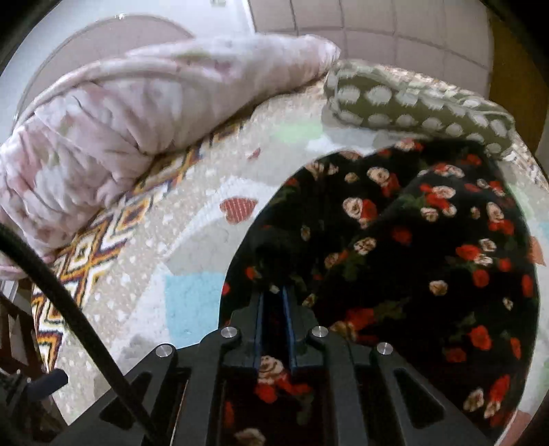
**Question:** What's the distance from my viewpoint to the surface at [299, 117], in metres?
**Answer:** 0.363 m

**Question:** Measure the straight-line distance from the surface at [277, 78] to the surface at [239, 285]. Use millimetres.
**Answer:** 507 mm

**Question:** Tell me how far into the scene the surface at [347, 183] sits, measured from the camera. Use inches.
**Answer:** 4.9 in

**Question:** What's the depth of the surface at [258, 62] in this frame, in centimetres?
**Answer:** 33.8 cm

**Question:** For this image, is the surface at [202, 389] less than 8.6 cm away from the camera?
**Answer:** yes

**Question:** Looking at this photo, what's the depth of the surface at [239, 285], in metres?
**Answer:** 0.109 m

